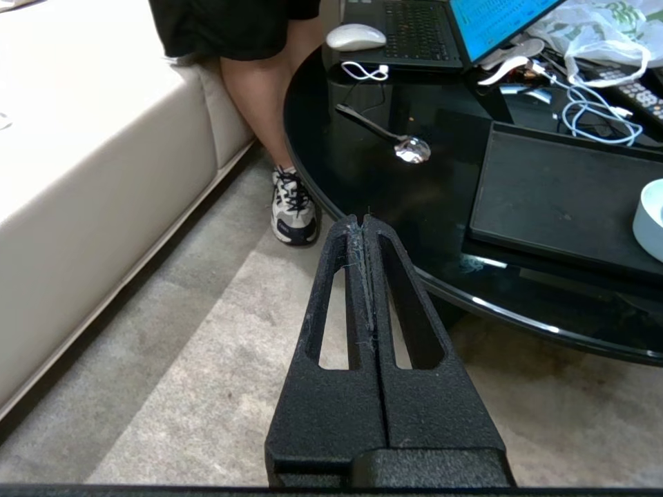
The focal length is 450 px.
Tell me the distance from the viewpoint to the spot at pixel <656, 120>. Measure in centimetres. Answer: 70.9 centimetres.
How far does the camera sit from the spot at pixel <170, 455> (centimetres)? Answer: 79.7 centimetres.
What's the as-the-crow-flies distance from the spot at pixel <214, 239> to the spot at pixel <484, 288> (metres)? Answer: 0.843 metres.
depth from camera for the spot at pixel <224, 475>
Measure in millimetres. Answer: 777 millimetres.
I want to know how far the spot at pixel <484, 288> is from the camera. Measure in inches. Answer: 18.9 inches.
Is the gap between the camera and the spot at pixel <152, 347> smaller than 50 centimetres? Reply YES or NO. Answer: NO.
